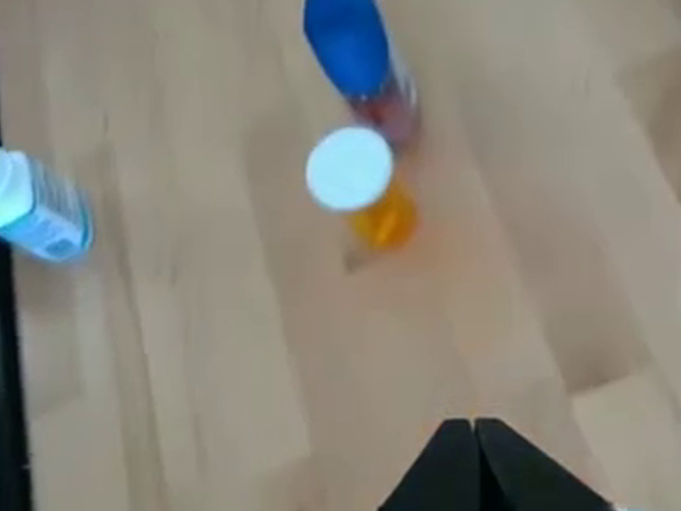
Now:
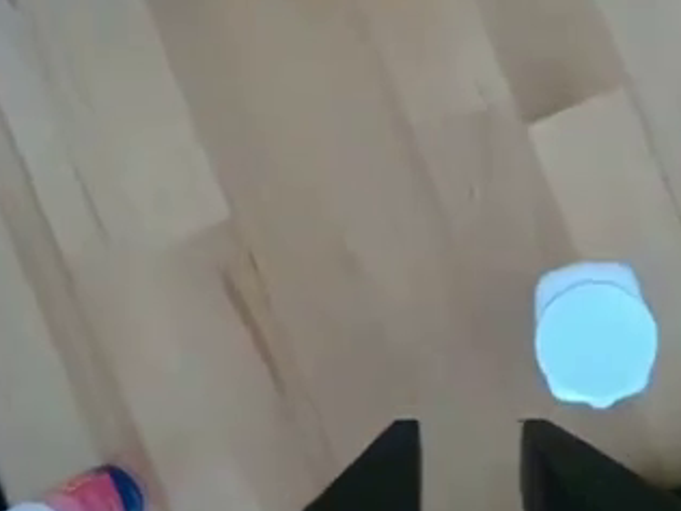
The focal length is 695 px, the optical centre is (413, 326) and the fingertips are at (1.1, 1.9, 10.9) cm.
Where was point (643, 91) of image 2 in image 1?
[669, 375]
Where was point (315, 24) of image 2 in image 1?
[402, 307]
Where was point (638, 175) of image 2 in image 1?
[669, 445]
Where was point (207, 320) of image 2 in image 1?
out of view
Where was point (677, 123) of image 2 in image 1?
out of view
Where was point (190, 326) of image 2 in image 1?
out of view
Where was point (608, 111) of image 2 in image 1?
[640, 389]
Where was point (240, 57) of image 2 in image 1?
[340, 328]
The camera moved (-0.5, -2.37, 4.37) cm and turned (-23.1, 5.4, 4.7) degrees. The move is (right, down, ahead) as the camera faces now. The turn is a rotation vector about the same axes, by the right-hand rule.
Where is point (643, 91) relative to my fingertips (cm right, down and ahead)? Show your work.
In image 1: (669, 375)
Lens distortion: small
Corrected for the turn = (669, 375) rotated by (23.1, -5.4, -4.7) degrees = (601, 69)
Shift in x = 601 - 643 = -42 px
Pixels from centre = 601 - 413 = 188 px
Depth = (focal length * move right - pixels from centre * move ahead) / shift = (695 * (-0.5) - 188 * 4.37) / (-42) = (-347.5 - 821.56) / (-42) = -1169.06 / (-42) = 27.8 cm
Right of the camera = (x - centre x) * depth / focal length = (643 - 413) * 27.8 / 695 = 9.2 cm
Down from the camera = (y - centre y) * depth / focal length = (91 - 326) * 27.8 / 695 = -9.4 cm
From the fingertips = (right, down, depth) - fingertips = (9.2, -9.4, 27.8) - (1.1, 1.9, 10.9) = (8.1, -11.3, 16.9) cm
Would the fingertips close on that exact spot? no
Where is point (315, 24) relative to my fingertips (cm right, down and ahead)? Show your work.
In image 1: (402, 307)
Lens distortion: small, but the point shifts too little to triangulate reliably
Estimated depth ~ 29.6 cm
Right of the camera = (x - centre x) * depth / focal length = (315 - 413) * 29.6 / 695 = -4.2 cm
Down from the camera = (y - centre y) * depth / focal length = (24 - 326) * 29.6 / 695 = -12.9 cm
From the fingertips = (right, down, depth) - fingertips = (-4.2, -12.9, 29.6) - (1.1, 1.9, 10.9) = (-5.3, -14.8, 18.7) cm
Would the fingertips close on that exact spot? no
